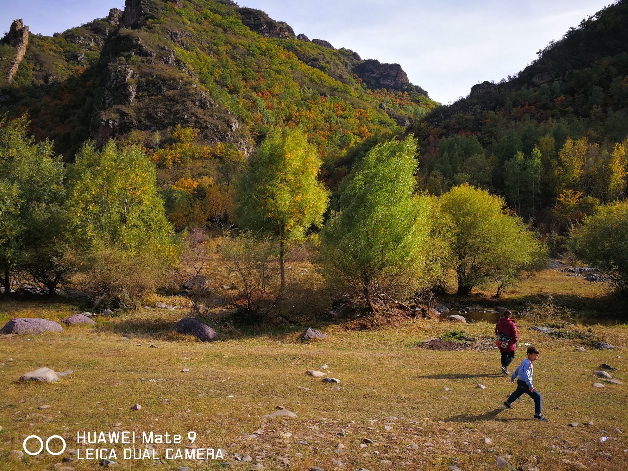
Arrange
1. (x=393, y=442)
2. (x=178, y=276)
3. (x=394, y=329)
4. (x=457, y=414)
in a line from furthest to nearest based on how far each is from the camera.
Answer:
(x=178, y=276), (x=394, y=329), (x=457, y=414), (x=393, y=442)

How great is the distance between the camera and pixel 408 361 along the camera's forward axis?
1197 cm

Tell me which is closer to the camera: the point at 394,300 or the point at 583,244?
the point at 394,300

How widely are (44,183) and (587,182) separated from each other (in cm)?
7219

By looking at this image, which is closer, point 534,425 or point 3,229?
point 534,425

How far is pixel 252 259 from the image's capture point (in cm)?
1803

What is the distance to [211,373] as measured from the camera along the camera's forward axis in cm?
948

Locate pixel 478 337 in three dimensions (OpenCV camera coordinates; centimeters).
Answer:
(777, 483, 1518)

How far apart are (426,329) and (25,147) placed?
30.5 metres

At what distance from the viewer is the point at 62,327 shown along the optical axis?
15219 millimetres

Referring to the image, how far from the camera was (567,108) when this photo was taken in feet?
258

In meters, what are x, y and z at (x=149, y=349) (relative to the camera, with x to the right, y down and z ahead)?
(-6.41, 4.44, 12.55)

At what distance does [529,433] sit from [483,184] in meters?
63.2

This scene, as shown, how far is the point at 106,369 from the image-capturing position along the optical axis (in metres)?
9.38

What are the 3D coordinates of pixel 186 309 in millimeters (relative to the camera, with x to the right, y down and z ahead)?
(-8537, 4952, 21562)

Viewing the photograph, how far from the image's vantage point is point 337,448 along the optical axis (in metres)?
5.28

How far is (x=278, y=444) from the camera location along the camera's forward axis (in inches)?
209

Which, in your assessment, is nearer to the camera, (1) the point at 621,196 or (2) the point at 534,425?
(2) the point at 534,425

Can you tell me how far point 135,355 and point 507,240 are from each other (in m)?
28.7

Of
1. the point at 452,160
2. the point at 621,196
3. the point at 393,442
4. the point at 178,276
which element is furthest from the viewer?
the point at 452,160

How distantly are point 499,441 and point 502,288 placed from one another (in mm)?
29190

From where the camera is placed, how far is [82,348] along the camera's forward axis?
1190 centimetres

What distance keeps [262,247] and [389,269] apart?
24.8 feet
